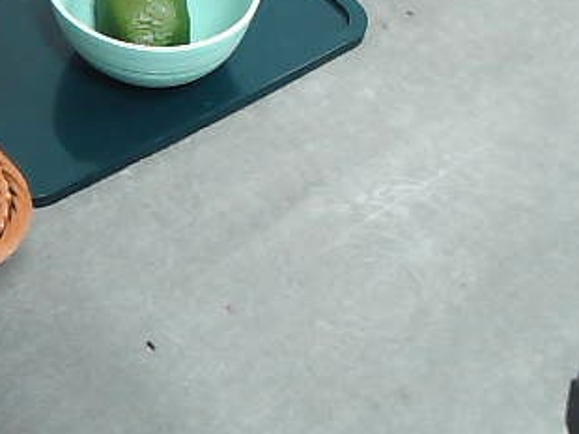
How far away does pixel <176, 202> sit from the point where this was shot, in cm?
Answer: 45.3 centimeters, roughly.
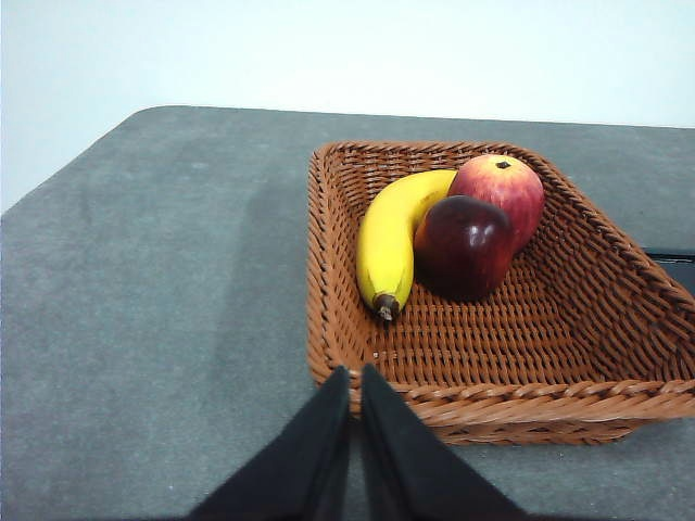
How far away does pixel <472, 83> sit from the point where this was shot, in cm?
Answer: 69.6 centimeters, roughly.
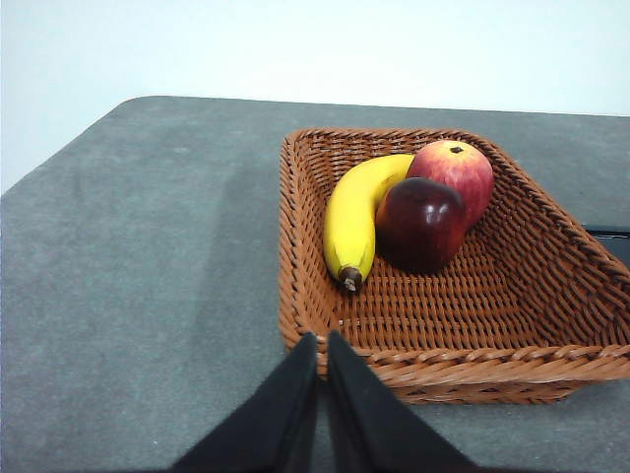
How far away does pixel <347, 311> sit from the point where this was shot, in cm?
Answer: 29.2 centimeters, roughly.
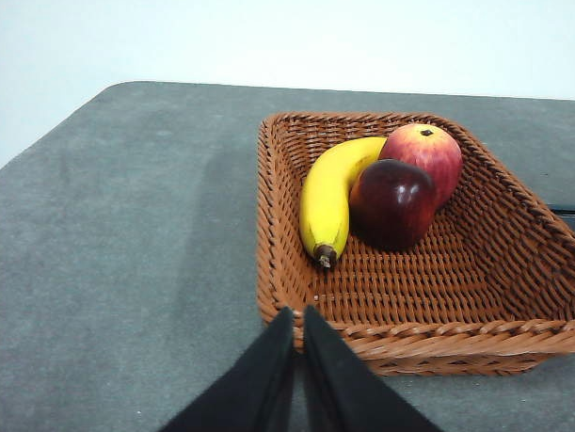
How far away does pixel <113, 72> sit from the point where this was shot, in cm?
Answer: 70.9 centimeters, roughly.
